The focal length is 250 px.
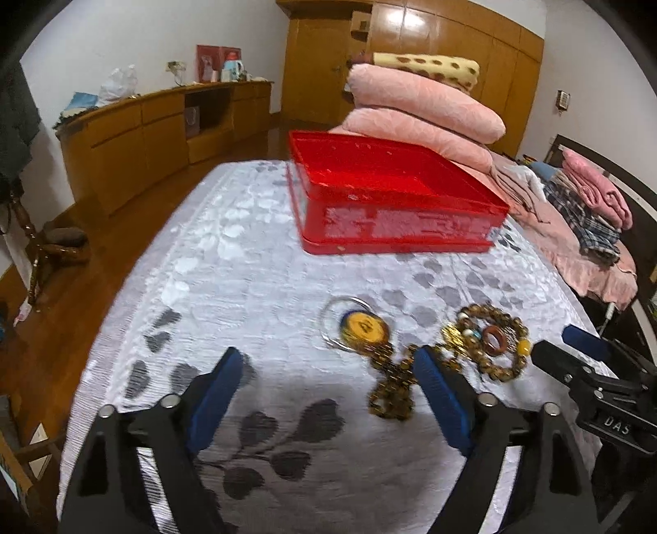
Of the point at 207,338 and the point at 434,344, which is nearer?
the point at 207,338

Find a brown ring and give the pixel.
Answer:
(493,340)

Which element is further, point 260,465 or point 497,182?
point 497,182

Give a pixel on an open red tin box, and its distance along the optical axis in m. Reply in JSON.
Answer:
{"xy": [394, 226], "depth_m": 0.221}

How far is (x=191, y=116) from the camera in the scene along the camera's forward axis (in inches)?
52.47

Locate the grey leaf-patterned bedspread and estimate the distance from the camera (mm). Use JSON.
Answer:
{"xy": [246, 267], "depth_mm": 205}

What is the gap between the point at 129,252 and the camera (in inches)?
34.27

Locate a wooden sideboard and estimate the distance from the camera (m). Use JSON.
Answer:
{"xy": [144, 136], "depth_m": 0.993}

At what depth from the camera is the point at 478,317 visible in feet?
0.64

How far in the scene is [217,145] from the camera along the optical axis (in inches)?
65.14

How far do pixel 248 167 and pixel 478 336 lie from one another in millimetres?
394

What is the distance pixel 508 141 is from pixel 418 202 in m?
3.61

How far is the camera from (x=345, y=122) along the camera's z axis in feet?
2.90

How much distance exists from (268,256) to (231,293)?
51 millimetres

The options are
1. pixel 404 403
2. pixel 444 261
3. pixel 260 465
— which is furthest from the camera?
pixel 444 261

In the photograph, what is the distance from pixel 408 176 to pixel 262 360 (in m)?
0.41

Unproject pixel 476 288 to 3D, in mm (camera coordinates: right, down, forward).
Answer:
(150, 9, 226)

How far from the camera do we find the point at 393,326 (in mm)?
181

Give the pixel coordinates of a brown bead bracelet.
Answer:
(489, 362)

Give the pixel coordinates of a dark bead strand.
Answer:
[390, 390]

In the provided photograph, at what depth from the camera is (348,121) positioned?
0.86 meters

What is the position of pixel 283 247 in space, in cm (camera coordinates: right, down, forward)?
(-4.2, -3.0, 23.1)

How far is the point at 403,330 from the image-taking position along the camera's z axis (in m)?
0.18
